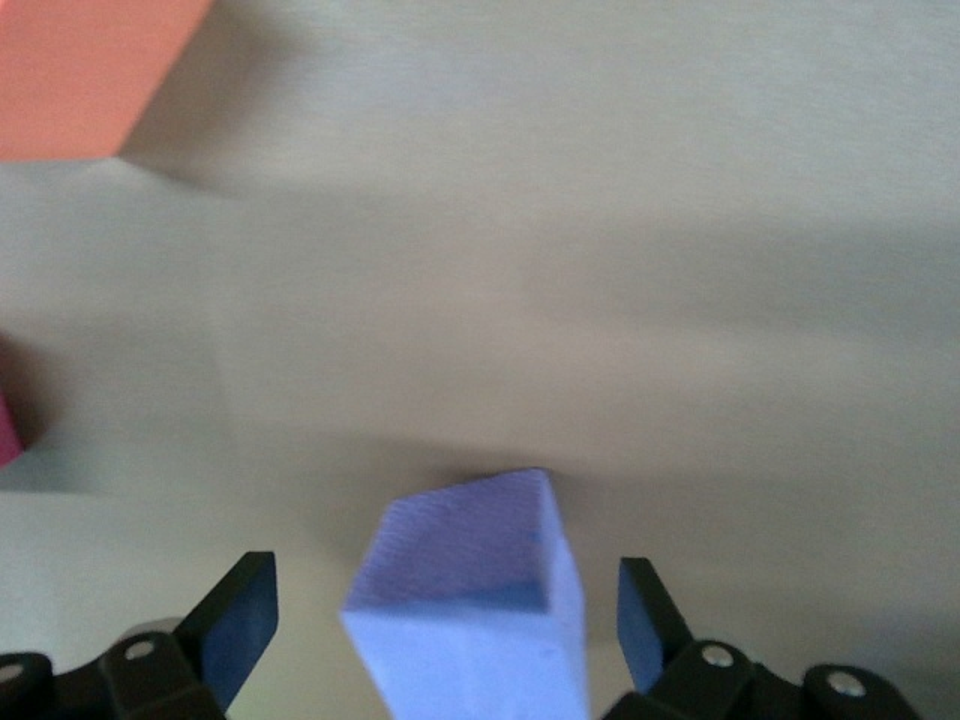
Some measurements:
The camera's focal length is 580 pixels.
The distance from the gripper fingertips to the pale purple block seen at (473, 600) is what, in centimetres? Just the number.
1.0
